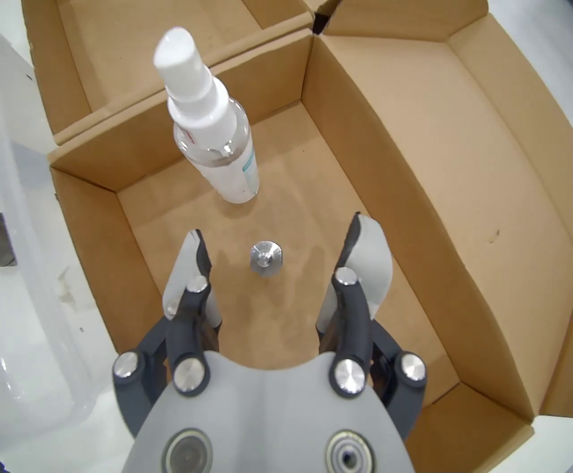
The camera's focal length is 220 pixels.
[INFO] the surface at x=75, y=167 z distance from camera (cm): 15.0
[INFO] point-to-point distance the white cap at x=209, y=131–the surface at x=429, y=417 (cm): 26.9
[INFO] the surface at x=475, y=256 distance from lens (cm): 13.2
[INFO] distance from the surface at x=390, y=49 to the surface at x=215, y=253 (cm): 23.4
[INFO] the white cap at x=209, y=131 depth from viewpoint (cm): 9.2
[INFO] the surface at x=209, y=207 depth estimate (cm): 19.7
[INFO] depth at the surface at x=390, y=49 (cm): 17.1
